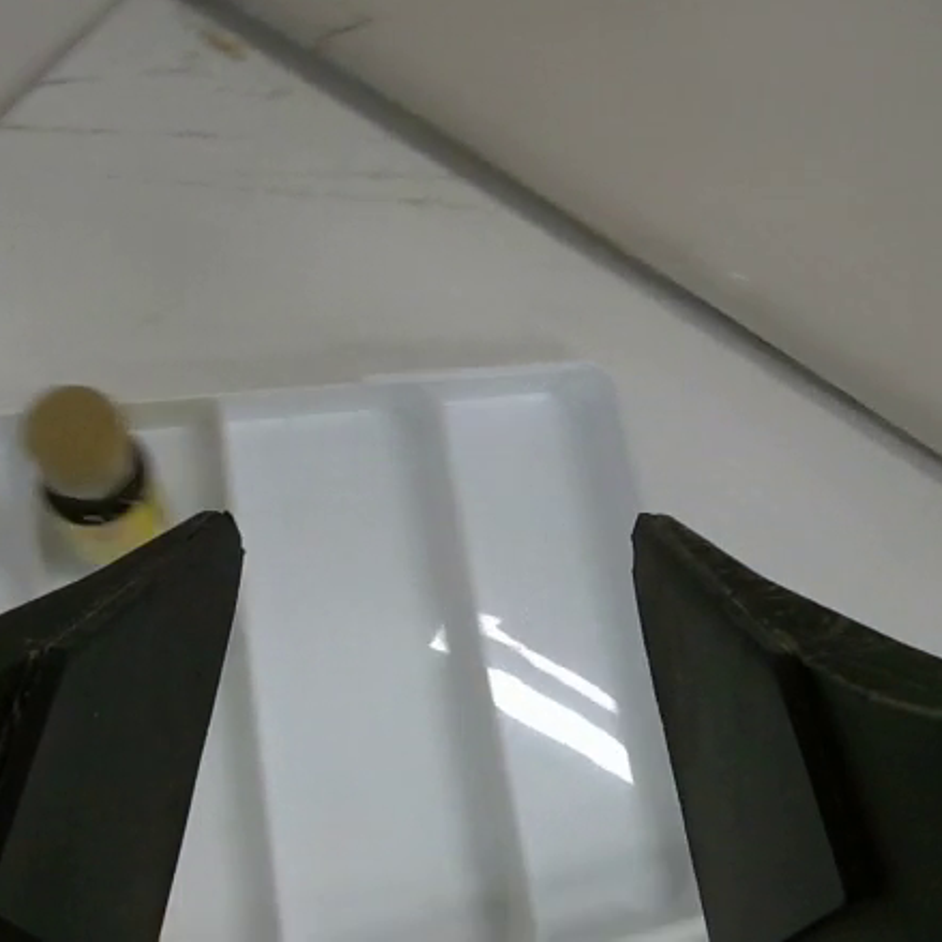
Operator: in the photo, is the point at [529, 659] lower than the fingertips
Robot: yes
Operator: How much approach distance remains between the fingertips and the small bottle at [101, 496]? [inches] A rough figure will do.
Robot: 3
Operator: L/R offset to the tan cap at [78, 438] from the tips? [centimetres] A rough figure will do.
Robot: left: 11
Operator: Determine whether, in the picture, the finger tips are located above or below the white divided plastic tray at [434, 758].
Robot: above
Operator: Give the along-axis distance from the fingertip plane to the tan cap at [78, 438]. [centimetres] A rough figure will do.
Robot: 8
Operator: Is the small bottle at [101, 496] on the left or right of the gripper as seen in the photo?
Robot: left
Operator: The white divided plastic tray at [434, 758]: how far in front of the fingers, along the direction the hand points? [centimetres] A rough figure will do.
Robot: 5
